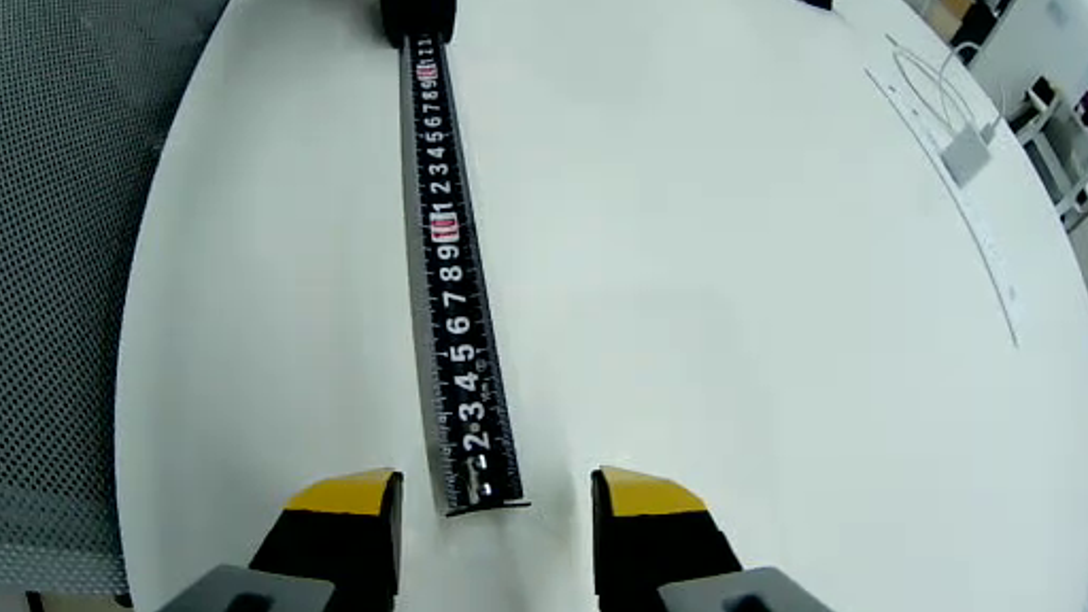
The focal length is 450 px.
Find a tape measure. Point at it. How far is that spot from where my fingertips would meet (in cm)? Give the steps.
Where the fingertips would meet: pixel (495, 469), depth ≈ 12.5 cm
Tape measure: pixel (457, 351), depth ≈ 14.4 cm
Forward = object depth − fingertip depth = 14.4 − 12.5 = 1.9 cm
Right of the fingertips ≈ -1.2 cm
Down from the fingertips ≈ -3.3 cm
Total distance = √(forward² + right² + down²) = √(1.9² + (-1.2)² + (-3.3)²) = 4.0 cm
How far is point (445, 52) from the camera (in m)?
0.22
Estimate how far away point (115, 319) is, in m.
0.18
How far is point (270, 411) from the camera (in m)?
0.14
